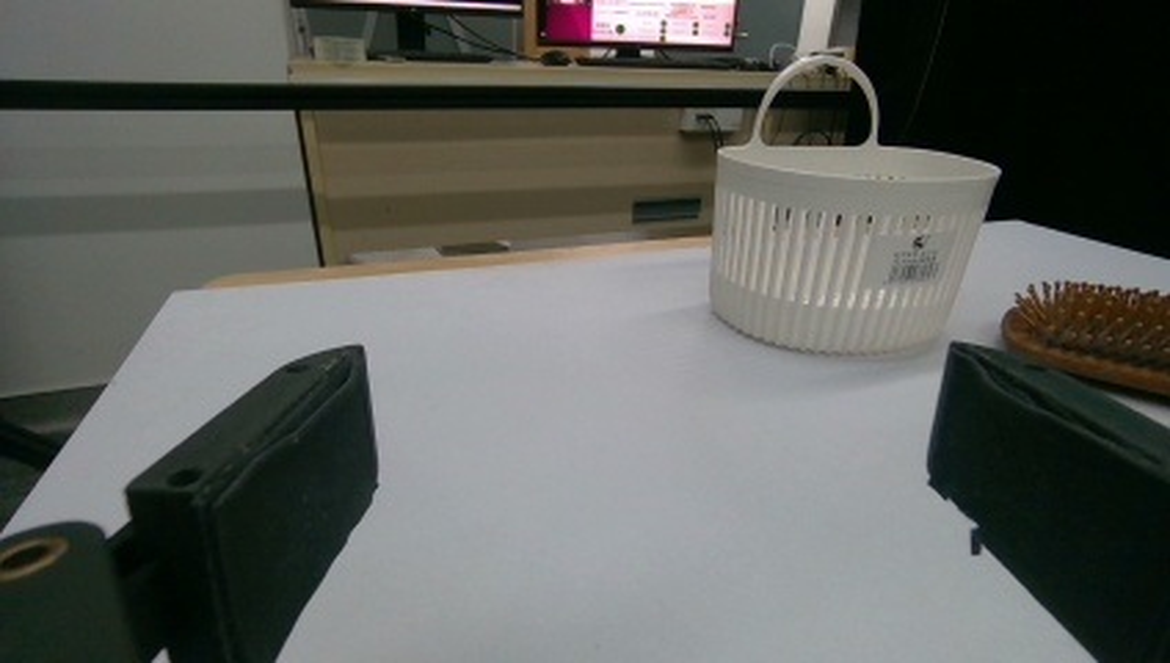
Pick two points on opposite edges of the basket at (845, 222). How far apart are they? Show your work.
Physical size ≈ 14.7 cm
Edges: (718, 169), (967, 260)
Size in the image = √((967 - 718)² + (260 - 169)²) = 265 px
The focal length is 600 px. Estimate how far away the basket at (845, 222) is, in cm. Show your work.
Distance = focal length × physical size / size in the image = 600 × 14.7 / 265 = 33.3 cm
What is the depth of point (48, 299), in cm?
123.3
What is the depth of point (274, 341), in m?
0.343
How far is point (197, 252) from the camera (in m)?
1.292
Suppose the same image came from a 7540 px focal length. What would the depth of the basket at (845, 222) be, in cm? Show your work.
Distance = focal length × physical size / size in the image = 7540 × 14.7 / 265 = 418.3 cm
